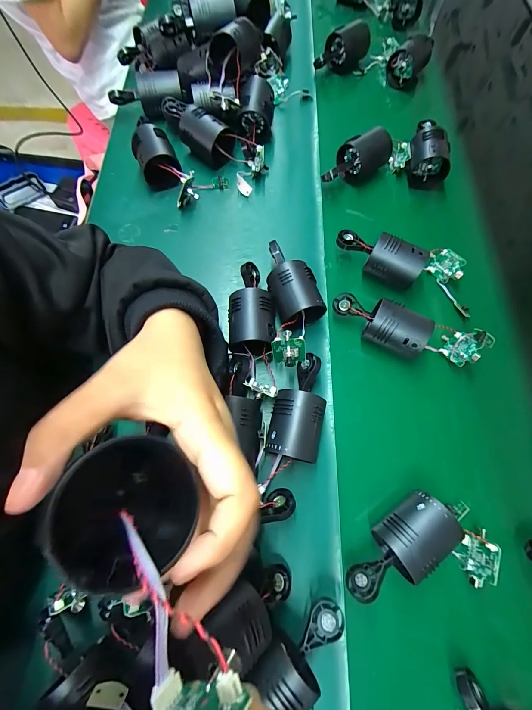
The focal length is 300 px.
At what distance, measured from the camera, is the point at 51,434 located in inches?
4.37

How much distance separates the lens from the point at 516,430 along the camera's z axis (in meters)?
0.592

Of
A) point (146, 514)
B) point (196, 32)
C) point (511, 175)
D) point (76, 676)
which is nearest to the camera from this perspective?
point (146, 514)

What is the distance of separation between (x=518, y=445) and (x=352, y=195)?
0.573 m

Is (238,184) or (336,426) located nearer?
(238,184)

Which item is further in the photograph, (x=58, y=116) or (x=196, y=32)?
(x=58, y=116)

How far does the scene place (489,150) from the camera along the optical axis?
842 mm

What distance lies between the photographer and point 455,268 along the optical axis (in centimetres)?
40.3

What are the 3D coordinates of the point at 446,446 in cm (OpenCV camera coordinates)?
(39.9, 20.3, 65.6)

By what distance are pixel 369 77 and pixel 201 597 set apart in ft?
2.705

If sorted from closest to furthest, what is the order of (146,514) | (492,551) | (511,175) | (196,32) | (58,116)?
1. (146,514)
2. (492,551)
3. (196,32)
4. (511,175)
5. (58,116)

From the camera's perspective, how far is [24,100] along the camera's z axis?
1.287 meters

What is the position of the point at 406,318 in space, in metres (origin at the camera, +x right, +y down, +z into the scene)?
(0.163, -0.042, 0.343)

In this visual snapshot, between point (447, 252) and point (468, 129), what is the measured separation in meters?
0.799

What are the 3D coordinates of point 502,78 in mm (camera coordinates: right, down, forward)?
(599, -698, 751)

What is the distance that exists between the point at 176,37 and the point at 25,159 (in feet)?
1.569

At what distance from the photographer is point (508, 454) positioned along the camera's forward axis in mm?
589

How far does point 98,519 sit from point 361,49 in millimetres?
773

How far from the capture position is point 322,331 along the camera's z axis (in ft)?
1.244

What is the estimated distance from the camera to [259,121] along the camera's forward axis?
17.42 inches

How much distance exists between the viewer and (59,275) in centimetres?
24.5

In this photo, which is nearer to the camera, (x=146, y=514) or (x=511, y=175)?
(x=146, y=514)

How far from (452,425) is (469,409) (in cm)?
5.0
